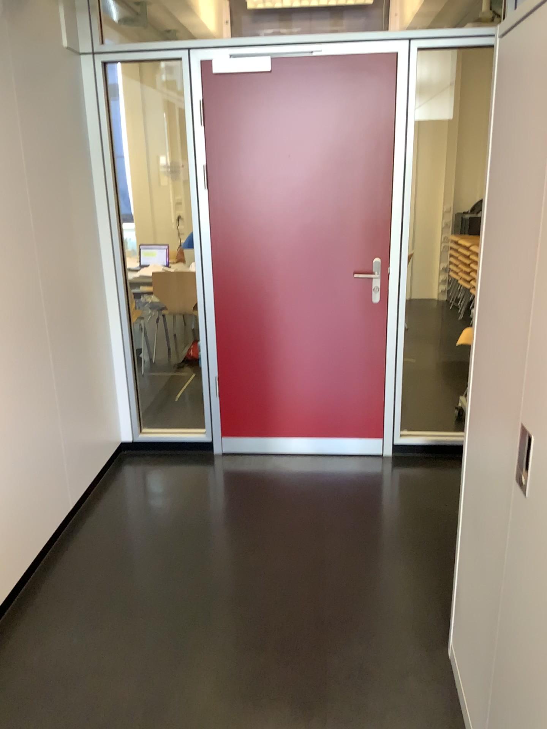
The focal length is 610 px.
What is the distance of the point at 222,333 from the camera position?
3.32 metres

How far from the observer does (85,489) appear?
3053mm

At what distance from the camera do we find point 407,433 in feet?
12.1

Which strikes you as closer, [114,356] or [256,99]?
[256,99]

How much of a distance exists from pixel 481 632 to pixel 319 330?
1941 millimetres

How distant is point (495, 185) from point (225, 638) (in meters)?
1.71

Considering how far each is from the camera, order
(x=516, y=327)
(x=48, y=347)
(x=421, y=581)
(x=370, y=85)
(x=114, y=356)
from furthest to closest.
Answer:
(x=114, y=356) > (x=370, y=85) > (x=48, y=347) > (x=421, y=581) > (x=516, y=327)

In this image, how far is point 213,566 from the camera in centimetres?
252

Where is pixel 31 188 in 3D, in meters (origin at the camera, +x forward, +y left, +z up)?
(2.47, 0.98, 0.69)

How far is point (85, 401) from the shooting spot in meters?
3.02

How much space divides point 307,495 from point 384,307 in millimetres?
1056

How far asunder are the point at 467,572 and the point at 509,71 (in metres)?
1.29

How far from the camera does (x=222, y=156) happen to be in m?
3.06

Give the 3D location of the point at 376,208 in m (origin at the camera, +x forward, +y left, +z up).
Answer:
(3.06, -0.52, 0.75)

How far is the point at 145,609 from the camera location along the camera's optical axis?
90.0 inches

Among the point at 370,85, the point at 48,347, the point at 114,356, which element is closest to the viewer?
the point at 48,347

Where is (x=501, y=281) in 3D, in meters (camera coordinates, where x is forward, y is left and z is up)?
(1.42, -0.54, 0.18)

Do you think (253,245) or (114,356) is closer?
(253,245)

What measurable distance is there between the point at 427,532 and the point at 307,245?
1.52m

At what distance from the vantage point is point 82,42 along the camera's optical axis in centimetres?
286

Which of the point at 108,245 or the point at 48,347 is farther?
the point at 108,245

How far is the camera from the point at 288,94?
294 centimetres

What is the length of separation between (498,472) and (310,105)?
218 centimetres
